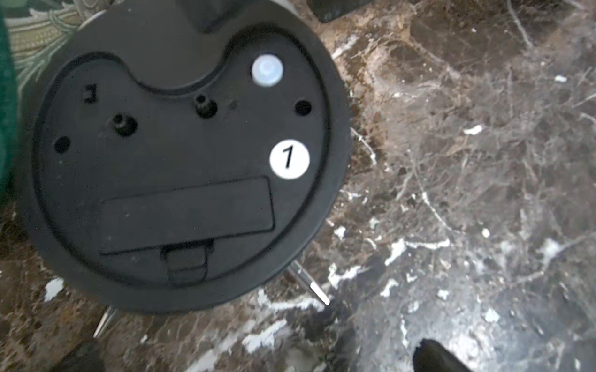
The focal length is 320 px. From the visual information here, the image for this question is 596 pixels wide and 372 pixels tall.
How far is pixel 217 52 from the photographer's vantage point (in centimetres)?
11.2

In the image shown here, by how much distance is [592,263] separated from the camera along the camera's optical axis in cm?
15.5

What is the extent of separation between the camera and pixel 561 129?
17.5 cm

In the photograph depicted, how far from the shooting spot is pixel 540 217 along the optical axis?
6.28 inches

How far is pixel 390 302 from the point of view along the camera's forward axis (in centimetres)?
14.3

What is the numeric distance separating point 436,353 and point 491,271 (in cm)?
7.5

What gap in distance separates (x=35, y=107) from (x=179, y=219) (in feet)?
0.22

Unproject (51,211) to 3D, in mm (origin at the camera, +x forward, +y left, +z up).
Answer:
(96, 83, -8)

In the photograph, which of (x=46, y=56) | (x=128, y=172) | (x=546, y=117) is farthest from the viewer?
(x=546, y=117)

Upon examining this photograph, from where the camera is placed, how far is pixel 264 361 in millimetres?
132

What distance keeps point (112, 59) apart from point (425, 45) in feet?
0.54

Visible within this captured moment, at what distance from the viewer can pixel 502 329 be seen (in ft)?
0.47

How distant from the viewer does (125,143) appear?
0.338 ft

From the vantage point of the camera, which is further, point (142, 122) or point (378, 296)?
point (378, 296)

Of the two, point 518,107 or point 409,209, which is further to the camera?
point 518,107

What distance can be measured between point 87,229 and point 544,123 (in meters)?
0.21

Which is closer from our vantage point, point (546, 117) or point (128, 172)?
point (128, 172)

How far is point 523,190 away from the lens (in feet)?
0.54

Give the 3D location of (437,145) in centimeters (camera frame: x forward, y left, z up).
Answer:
(16.8, -6.8, 2.0)

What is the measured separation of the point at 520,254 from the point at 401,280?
5.4 cm

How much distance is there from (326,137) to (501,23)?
15.4cm

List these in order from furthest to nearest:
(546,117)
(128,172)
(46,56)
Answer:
1. (546,117)
2. (46,56)
3. (128,172)

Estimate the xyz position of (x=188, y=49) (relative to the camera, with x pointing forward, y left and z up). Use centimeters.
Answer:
(11.1, 4.1, 4.7)
